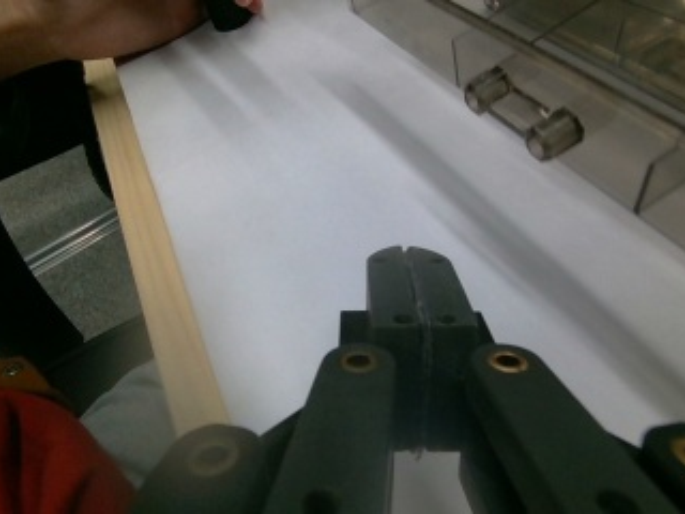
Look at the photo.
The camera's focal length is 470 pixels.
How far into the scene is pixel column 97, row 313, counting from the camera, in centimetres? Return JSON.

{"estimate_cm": 109.4}

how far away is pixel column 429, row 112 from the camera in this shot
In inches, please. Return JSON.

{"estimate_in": 7.8}

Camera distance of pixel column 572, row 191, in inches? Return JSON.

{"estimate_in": 6.2}

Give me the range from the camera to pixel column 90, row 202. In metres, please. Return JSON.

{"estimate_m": 1.341}

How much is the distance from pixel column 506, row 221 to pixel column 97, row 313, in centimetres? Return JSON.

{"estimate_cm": 113.2}

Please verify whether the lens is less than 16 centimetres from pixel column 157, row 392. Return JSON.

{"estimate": false}

